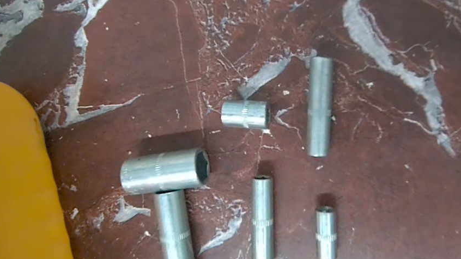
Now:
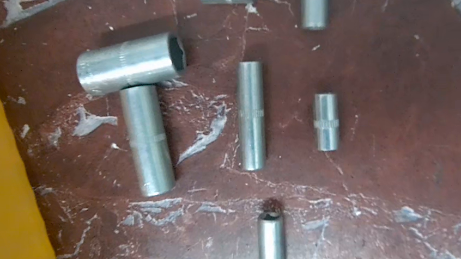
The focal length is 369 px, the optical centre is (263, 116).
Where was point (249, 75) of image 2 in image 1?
[262, 191]
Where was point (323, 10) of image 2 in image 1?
[325, 143]
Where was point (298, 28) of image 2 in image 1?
[305, 150]
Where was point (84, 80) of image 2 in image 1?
[125, 184]
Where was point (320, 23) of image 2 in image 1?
[321, 153]
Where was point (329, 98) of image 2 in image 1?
[328, 216]
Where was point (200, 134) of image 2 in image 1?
[219, 231]
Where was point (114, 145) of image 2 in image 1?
[146, 233]
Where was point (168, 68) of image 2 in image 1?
[193, 180]
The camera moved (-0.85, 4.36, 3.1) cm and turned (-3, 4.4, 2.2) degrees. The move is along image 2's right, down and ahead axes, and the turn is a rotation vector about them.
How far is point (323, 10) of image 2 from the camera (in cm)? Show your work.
Same point in image 1: (325, 143)
Lens distortion: small, but non-square pixels can throw off triangulation
Estimated depth ≈ 15.8 cm
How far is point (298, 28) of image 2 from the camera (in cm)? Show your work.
Same point in image 1: (305, 150)
Lens distortion: small, but non-square pixels can throw off triangulation
Estimated depth ≈ 17.0 cm
